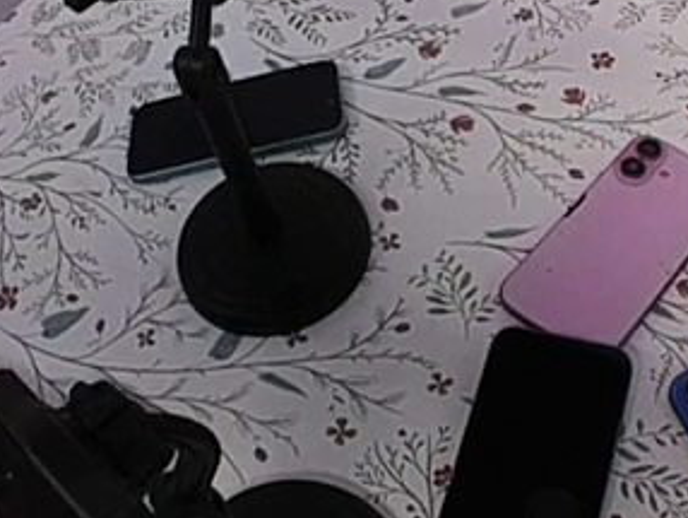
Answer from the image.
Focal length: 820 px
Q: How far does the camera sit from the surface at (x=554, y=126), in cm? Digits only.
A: 48.7
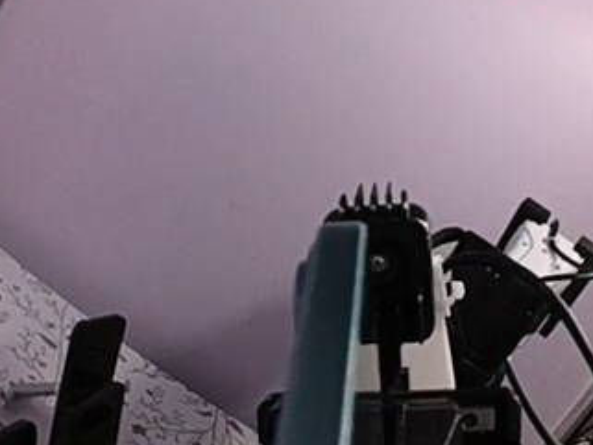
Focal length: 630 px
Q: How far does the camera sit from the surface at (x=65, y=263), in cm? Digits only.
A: 86.7
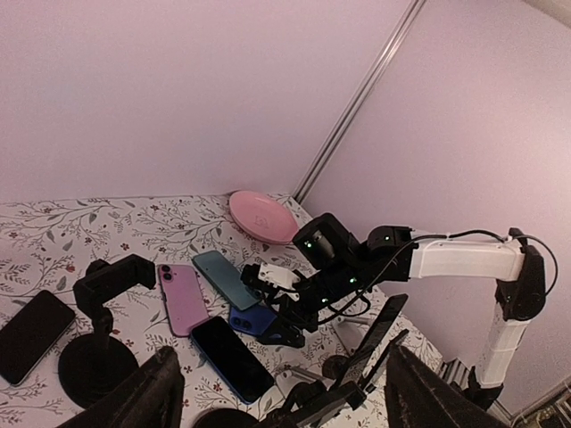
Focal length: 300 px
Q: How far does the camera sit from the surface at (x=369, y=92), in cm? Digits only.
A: 85.5
